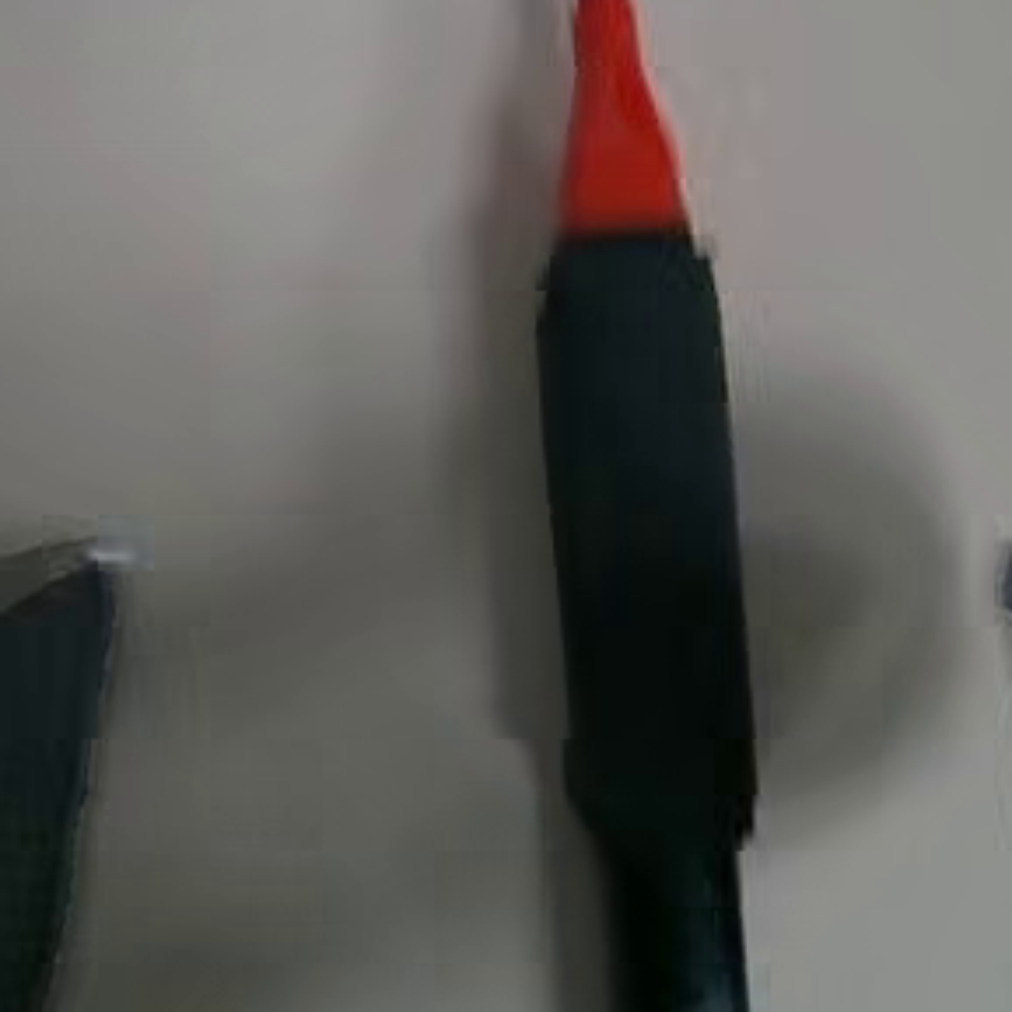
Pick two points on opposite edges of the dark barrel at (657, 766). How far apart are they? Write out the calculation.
Physical span ≈ 1.4 cm
Opposite edges: (565, 773), (750, 761)
Span in pixels = √((750 − 565)² + (773 − 761)²) = 185 px
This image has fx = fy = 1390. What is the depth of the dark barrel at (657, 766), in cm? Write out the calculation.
Distance from the camera = focal length × physical span / span in pixels = 1390 × 1.4 / 185 = 10.5 cm
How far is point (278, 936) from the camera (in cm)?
10.9
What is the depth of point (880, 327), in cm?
12.0
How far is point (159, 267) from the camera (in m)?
0.115
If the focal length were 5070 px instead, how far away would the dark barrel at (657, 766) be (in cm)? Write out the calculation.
Distance from the camera = focal length × physical span / span in pixels = 5070 × 1.4 / 185 = 38.4 cm
